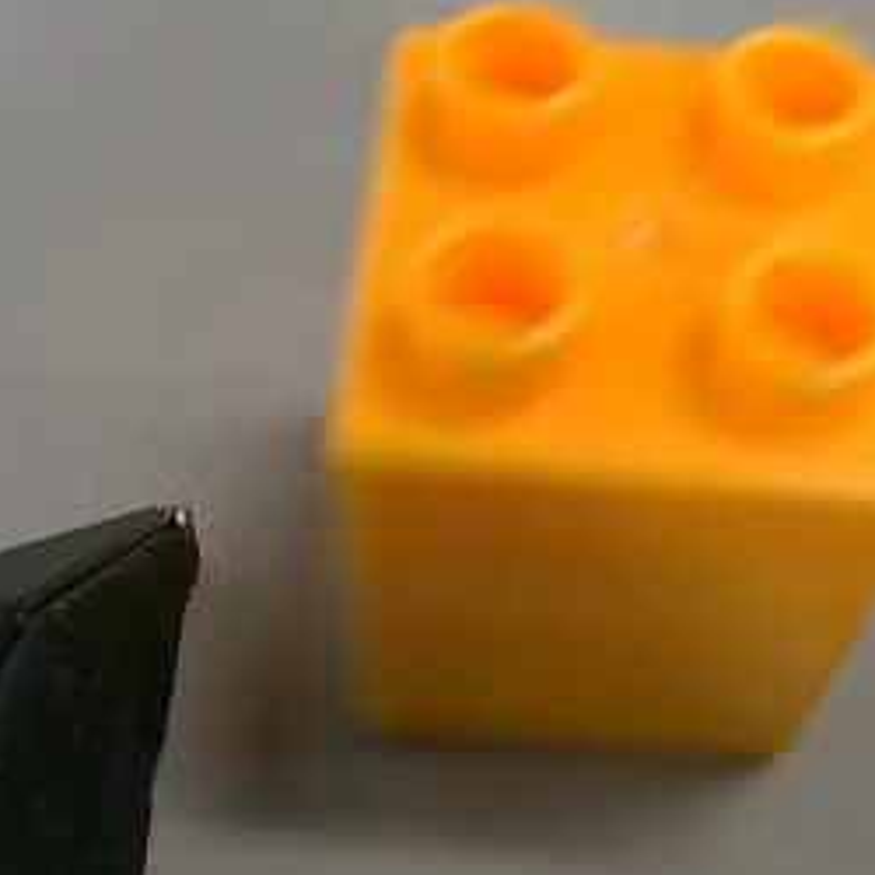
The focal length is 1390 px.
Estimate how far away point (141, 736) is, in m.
0.089
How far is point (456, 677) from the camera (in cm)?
8.9
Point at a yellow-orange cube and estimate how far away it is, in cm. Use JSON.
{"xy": [642, 421], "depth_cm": 7.2}
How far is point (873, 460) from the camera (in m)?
0.072
